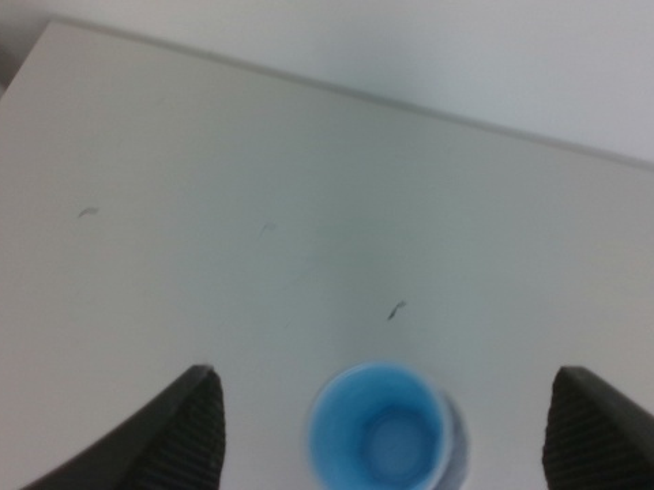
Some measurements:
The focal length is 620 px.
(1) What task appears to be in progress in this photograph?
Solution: The gripper appears to be approaching a cup, possibly to grasp it.
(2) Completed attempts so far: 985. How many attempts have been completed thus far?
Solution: A total of 985 attempts have been completed.
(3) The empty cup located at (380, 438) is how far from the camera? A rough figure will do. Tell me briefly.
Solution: The depth is 0.35 m.
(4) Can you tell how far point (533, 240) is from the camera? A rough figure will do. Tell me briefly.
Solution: 0.37 m, roughly.
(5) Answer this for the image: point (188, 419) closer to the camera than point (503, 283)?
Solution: Yep.
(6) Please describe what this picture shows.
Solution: The picture shows a blue cup, seen from above, on a pale surface with a few small dark marks, with two dark gripper fingers at the lower edges of the view.
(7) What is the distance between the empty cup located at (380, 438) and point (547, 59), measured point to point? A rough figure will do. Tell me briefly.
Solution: Estimated: 0.24 m.
